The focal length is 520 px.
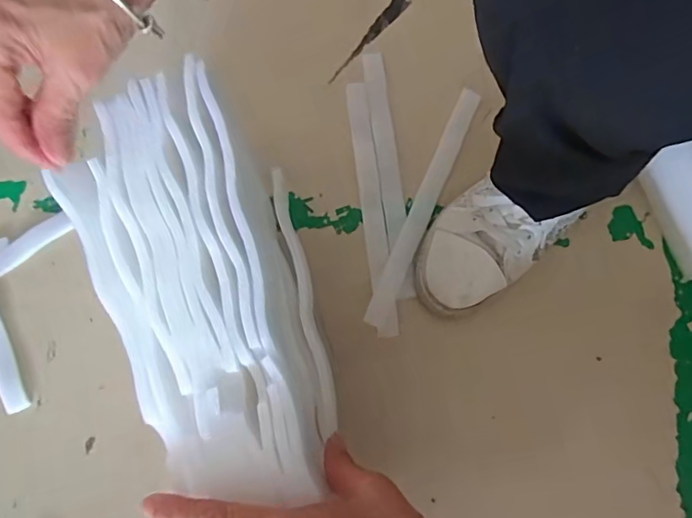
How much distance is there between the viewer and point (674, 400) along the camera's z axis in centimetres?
46.0

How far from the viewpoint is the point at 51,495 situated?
0.443 m

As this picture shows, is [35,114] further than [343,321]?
No

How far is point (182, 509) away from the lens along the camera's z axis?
23.8 centimetres

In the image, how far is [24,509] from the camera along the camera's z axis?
1.450 ft

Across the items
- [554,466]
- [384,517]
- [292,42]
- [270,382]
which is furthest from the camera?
[292,42]

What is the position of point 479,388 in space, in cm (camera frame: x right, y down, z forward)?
(12.6, 12.2, 48.5)

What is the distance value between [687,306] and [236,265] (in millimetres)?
425

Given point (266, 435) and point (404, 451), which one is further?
point (404, 451)

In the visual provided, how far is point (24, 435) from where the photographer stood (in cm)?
45.6

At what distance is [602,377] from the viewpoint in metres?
0.474

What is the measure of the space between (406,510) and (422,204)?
308 millimetres

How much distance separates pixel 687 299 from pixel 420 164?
10.91 inches

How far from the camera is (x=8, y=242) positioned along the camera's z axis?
0.488 meters

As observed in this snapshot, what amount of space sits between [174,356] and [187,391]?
0.75 inches

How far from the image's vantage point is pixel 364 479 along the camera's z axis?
10.06 inches

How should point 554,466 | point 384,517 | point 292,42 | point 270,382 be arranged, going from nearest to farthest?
point 384,517 < point 270,382 < point 554,466 < point 292,42

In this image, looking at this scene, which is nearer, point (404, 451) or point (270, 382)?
point (270, 382)

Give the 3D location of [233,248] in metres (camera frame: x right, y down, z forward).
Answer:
(-0.059, -0.006, 0.273)

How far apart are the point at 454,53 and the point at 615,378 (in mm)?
355

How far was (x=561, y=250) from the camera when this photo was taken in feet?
1.607

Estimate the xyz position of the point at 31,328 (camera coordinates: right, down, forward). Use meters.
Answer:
(-0.293, 0.065, 0.482)

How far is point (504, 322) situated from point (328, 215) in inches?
7.81
